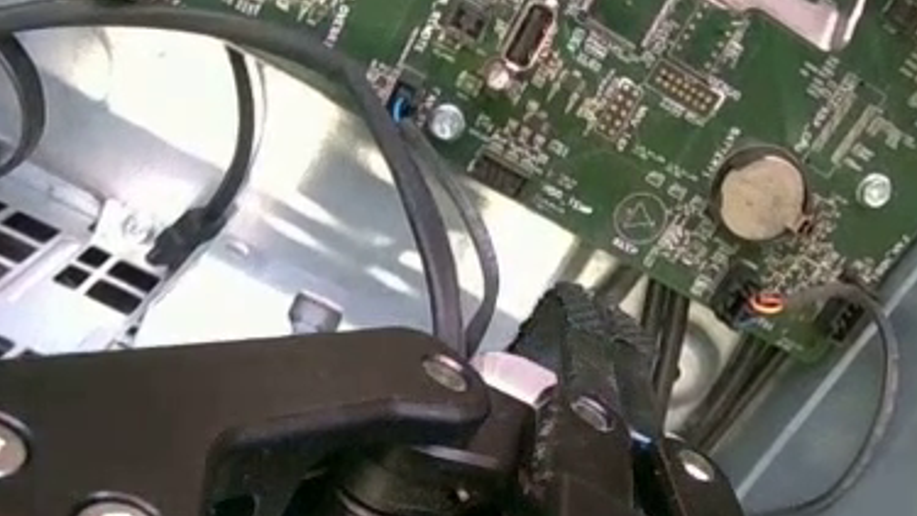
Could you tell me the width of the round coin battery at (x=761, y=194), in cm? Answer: 2.3 cm
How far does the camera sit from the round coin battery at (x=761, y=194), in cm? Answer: 22.1 cm
